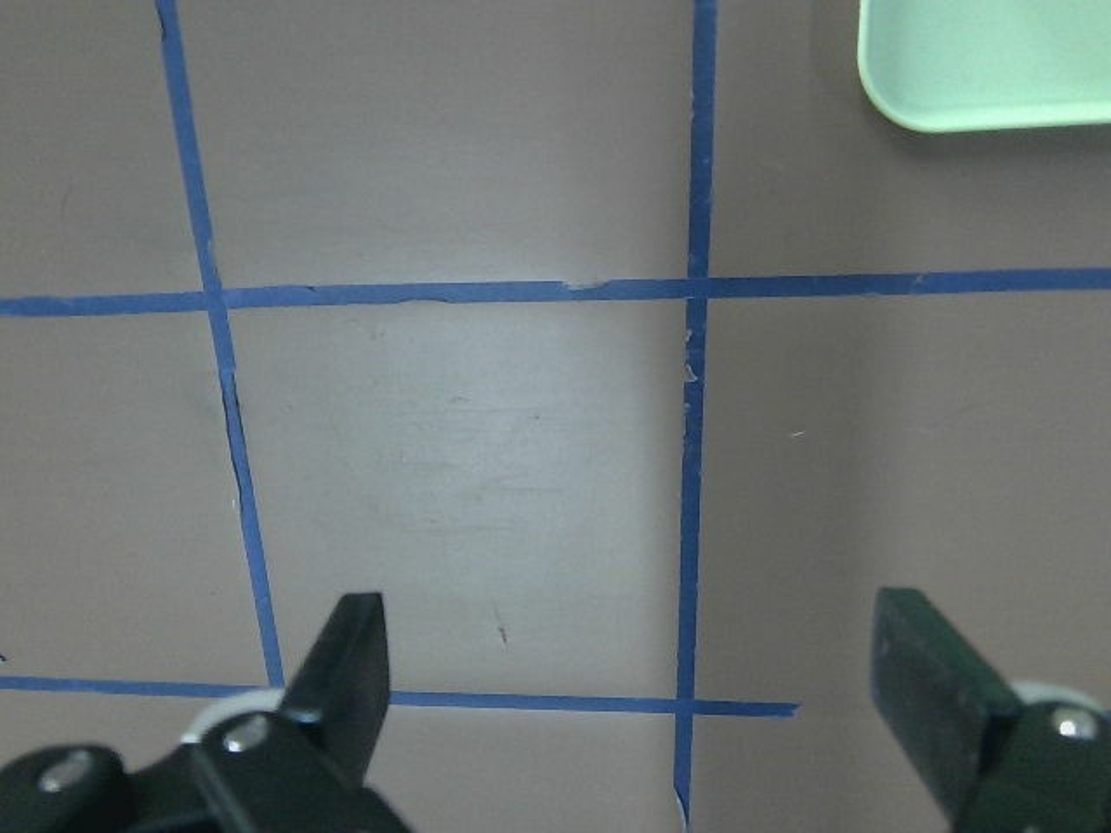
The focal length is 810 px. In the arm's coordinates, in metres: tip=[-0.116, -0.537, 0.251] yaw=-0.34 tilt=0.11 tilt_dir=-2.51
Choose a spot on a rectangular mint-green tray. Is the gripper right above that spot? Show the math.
Rectangular mint-green tray: pixel (946, 65)
Spot straight below the gripper: (636, 345)
Error right in the image ~ 0.128 m
Error up in the image ~ 0.121 m
Image right, in the arm's axes = (cos(yaw), sin(yaw)) = (cos(-0.34), sin(-0.34)) = (0.943, -0.333)
Image up, in the arm's axes = (-sin(yaw), cos(yaw)) = (0.333, 0.943)
Move = error right * image right + error up * image up = 0.128 * (0.943, -0.333) + 0.121 * (0.333, 0.943) = (0.161, 0.071) m
Goal = tip + move = (-0.116, -0.537) + (0.161, 0.071) = (0.045, -0.466) m
Distance to move = sqrt(0.161**2 + 0.071**2) = 0.176 m
Lined up (within 0.02 m)? 0.176 >= 0.02, so no
